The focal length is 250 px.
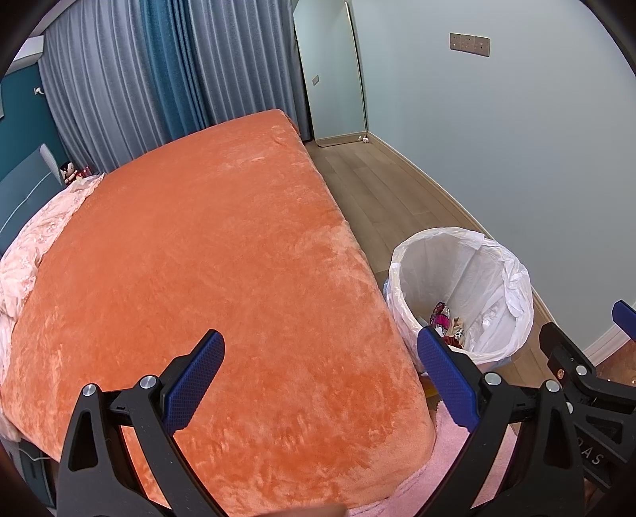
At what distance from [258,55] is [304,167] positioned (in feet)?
5.015

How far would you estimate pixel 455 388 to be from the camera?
69 mm

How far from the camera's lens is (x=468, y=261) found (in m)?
0.416

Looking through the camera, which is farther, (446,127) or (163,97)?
(163,97)

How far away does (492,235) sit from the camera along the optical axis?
0.968 m

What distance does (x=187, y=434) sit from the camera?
9.17 inches

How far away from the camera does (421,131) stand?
1262mm

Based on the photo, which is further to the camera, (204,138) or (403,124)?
(403,124)

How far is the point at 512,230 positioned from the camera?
825 mm

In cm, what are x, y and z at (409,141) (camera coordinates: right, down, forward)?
(61.0, -79.2, 143.9)

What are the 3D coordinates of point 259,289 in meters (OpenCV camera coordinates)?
(-0.098, 0.051, 0.397)

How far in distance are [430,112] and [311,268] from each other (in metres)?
1.266

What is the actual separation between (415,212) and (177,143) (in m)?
1.478

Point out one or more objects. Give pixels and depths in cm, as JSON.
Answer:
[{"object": "orange bedspread", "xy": [207, 258], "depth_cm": 46.9}]

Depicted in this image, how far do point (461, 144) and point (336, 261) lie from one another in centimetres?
105.8

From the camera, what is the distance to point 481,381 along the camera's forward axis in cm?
6.2

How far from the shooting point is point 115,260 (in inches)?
20.43

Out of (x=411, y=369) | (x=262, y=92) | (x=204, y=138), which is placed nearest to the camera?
(x=411, y=369)
